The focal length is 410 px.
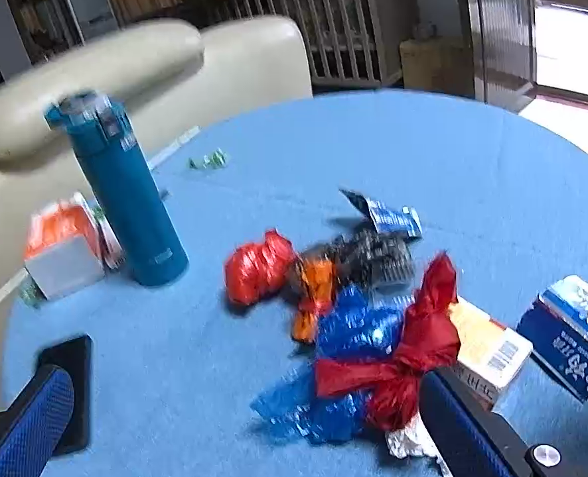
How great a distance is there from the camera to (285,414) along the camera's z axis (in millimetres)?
261

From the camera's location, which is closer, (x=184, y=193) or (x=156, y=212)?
(x=156, y=212)

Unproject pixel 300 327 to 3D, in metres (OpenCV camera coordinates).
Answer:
(0.006, 0.075, 0.338)

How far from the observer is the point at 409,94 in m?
0.78

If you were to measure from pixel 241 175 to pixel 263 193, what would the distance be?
75 mm

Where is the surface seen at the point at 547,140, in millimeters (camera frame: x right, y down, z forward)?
(418, -161, 558)

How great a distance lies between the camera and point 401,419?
224 mm

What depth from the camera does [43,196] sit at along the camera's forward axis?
62.4 centimetres

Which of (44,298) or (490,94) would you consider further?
(490,94)

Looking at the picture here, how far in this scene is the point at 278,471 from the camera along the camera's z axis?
0.26 m

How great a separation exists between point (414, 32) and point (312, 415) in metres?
2.46

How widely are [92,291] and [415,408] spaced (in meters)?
0.40

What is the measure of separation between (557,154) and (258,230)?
0.47 metres

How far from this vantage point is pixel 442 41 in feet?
6.71

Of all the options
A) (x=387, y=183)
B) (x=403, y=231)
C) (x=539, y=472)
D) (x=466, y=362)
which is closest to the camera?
(x=539, y=472)

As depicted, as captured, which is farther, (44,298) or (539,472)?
(44,298)

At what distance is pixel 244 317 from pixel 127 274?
0.18 meters

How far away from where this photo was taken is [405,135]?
2.085 ft

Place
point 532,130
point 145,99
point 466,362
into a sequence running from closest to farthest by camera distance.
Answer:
point 466,362 → point 532,130 → point 145,99

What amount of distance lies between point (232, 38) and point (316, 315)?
0.82 meters

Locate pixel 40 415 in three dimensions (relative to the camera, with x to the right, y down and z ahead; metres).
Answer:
(-0.063, 0.045, 0.081)

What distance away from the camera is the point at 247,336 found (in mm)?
363

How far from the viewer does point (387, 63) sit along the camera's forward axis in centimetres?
210.1
